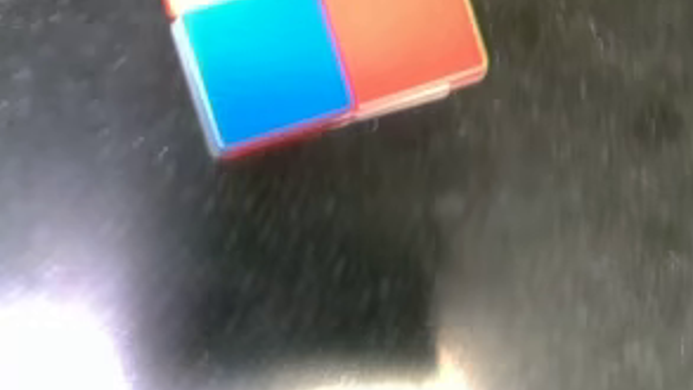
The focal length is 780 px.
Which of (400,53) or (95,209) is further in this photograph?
(95,209)

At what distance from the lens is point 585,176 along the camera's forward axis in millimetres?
189

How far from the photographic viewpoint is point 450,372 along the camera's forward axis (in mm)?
187

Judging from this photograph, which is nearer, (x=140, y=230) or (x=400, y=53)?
(x=400, y=53)

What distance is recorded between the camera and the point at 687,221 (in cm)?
19.2

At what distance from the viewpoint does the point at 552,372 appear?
0.621 ft

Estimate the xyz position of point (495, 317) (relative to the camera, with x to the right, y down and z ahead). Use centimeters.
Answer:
(3.6, 2.9, 18.8)

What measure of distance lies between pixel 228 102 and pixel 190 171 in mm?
52

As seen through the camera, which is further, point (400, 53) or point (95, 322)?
point (95, 322)

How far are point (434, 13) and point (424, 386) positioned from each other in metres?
0.093

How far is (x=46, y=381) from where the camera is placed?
0.178 metres

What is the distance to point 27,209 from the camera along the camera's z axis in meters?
0.176

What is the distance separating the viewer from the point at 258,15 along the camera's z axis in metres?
0.131

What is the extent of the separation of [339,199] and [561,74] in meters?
0.063

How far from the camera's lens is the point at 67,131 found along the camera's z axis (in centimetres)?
17.7

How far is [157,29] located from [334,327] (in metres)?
0.081

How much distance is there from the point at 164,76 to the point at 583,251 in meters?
0.109

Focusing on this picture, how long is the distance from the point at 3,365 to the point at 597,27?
0.527ft

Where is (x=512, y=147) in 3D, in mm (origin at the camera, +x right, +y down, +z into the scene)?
(40, -12, 187)

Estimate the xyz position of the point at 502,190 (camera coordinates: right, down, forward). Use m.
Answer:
(0.038, -0.001, 0.187)

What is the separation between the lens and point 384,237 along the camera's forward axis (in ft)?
0.605
